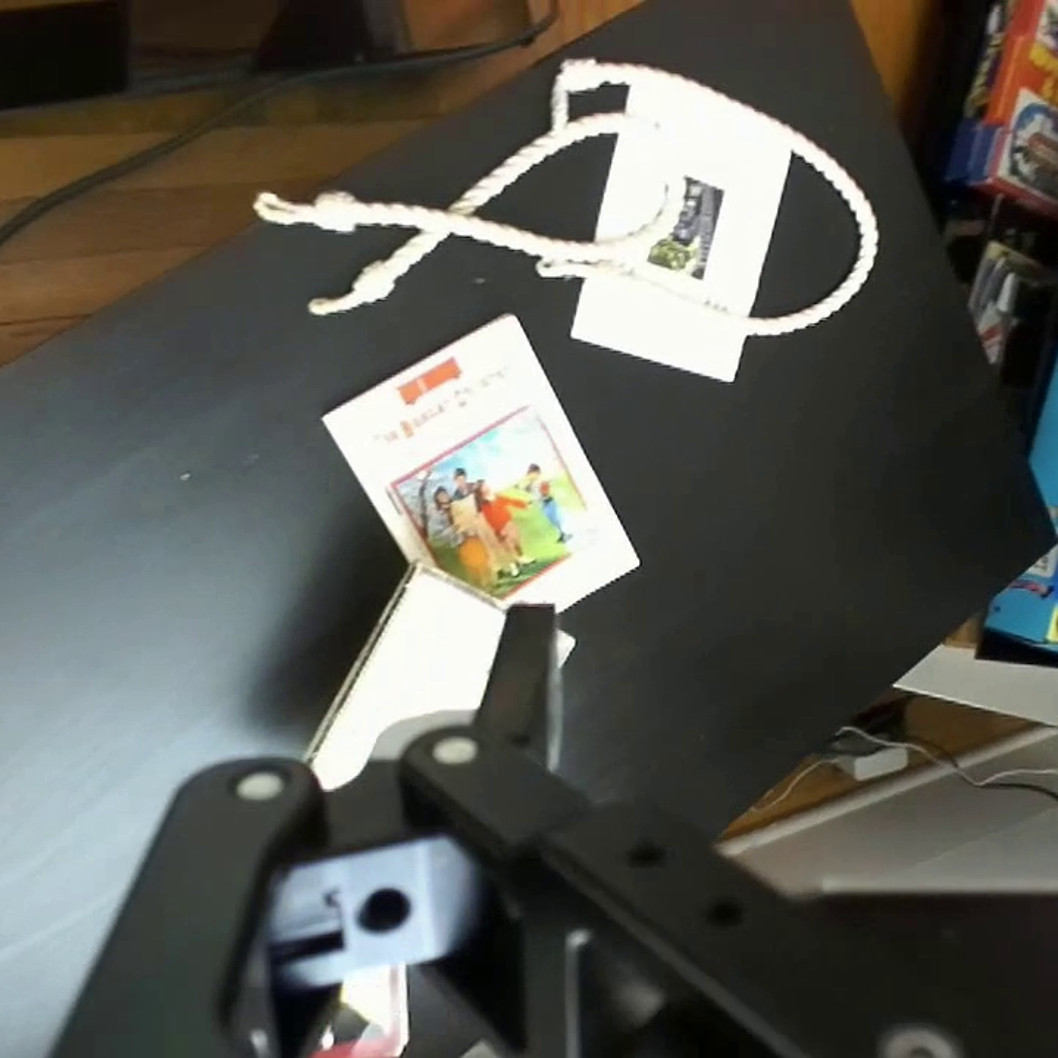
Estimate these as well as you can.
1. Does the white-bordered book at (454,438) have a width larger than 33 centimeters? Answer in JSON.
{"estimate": false}
